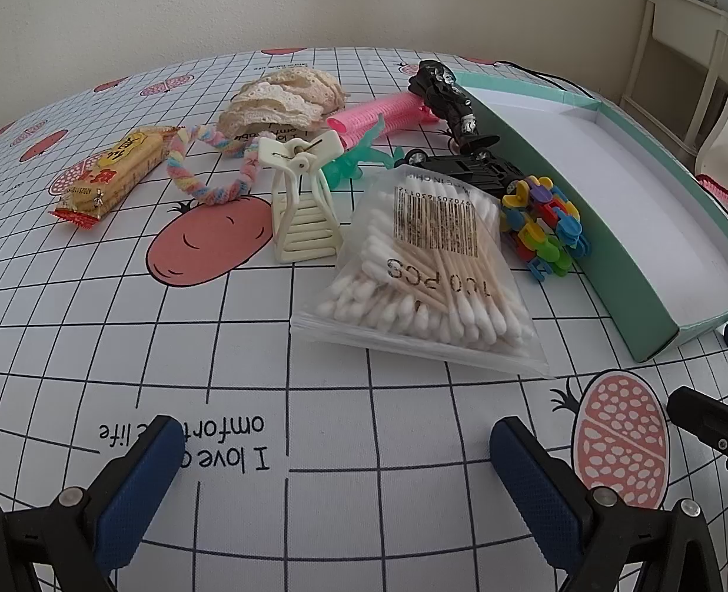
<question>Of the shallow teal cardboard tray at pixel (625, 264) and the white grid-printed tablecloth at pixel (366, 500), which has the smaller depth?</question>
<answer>white grid-printed tablecloth</answer>
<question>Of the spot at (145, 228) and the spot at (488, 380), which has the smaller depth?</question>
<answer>spot at (488, 380)</answer>
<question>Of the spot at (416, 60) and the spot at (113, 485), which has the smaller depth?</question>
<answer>spot at (113, 485)</answer>
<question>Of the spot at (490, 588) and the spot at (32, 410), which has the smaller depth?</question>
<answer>spot at (490, 588)</answer>
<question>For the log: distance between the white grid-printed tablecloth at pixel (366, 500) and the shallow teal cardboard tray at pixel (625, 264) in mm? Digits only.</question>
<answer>151</answer>
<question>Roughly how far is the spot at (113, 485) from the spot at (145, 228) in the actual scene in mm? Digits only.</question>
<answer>155</answer>
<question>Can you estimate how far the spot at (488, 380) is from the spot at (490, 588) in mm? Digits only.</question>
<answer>76</answer>
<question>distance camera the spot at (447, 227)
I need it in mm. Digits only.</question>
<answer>133</answer>
